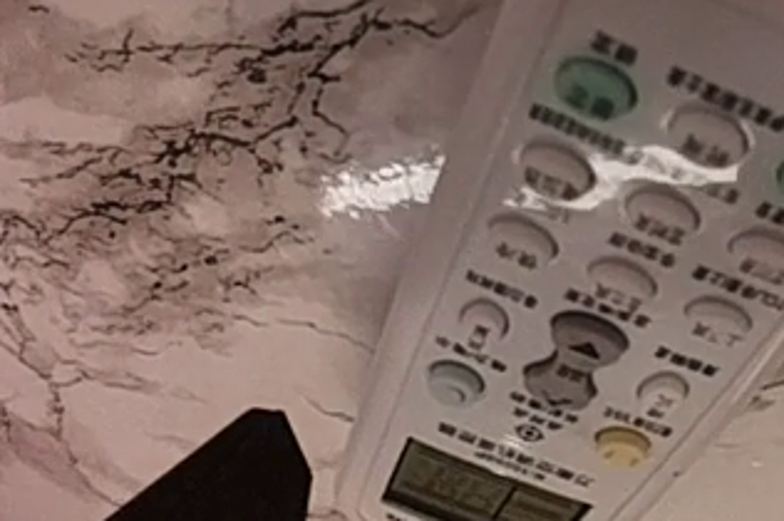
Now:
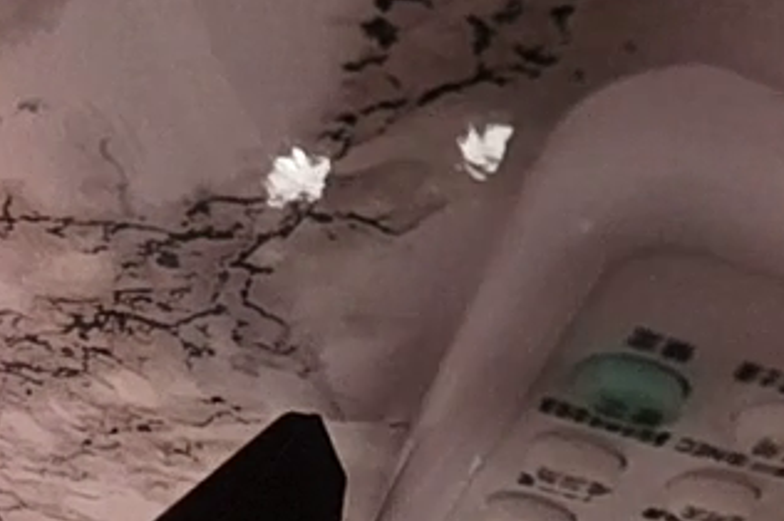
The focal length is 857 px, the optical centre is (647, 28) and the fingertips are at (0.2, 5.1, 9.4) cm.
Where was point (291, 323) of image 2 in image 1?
[350, 130]
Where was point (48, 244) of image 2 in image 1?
[157, 72]
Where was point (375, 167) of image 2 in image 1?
out of view
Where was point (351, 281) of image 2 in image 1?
[401, 84]
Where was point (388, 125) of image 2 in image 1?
out of view
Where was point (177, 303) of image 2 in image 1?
[258, 119]
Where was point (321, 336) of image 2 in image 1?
[372, 140]
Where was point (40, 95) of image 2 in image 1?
out of view
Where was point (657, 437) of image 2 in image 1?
[615, 145]
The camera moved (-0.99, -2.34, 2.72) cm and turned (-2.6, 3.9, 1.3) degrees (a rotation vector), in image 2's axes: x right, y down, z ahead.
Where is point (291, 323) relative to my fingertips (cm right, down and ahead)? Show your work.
Same point in image 1: (350, 130)
Lens distortion: too large to triangulate
Depth by eye ≈ 8.9 cm
Right of the camera ≈ -4.1 cm
Down from the camera ≈ 3.4 cm
From the fingertips = (right, down, depth) − fingertips = (-4.1, 3.4, 8.9) − (0.2, 5.1, 9.4) = (-4.3, -1.7, -0.5) cm
Between the fingers? no
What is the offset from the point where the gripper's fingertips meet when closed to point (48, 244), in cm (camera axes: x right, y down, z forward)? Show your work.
Same point in image 1: (157, 72)
Lens distortion: too large to triangulate
Depth by eye ≈ 8.6 cm
Right of the camera ≈ -7.5 cm
Down from the camera ≈ 2.7 cm
From the fingertips = (right, down, depth) − fingertips = (-7.5, 2.7, 8.6) − (0.2, 5.1, 9.4) = (-7.7, -2.4, -0.8) cm
Between the fingers? no
